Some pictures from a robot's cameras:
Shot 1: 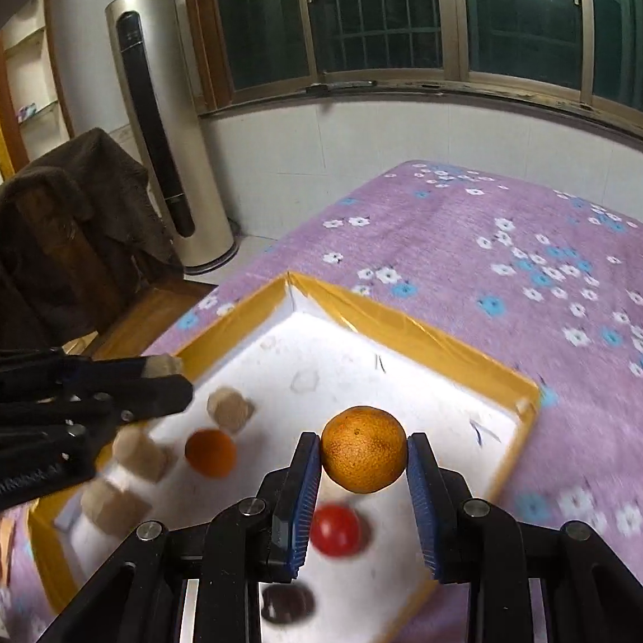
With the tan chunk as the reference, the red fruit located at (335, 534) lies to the right in the picture.
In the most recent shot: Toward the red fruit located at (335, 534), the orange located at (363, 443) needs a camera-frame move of 1.3 centimeters to the left, 6.2 centimeters down and 4.7 centimeters forward.
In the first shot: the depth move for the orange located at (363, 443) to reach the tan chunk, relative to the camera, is farther
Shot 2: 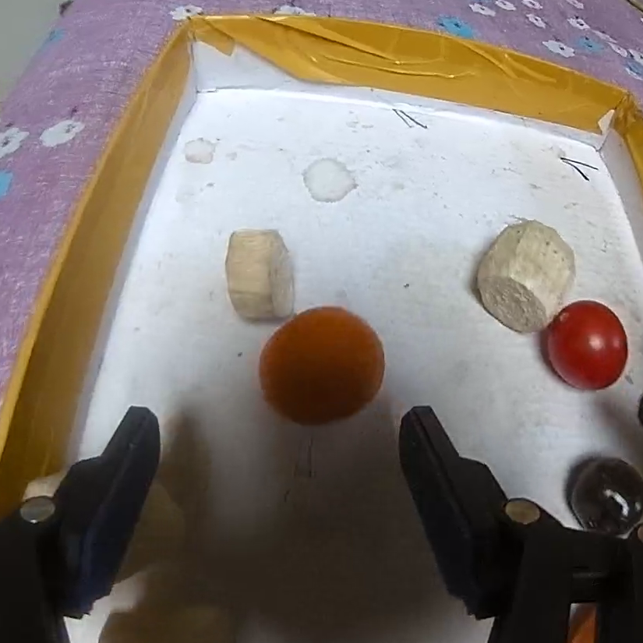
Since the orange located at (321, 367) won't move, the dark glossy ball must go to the left in the image to meet it.
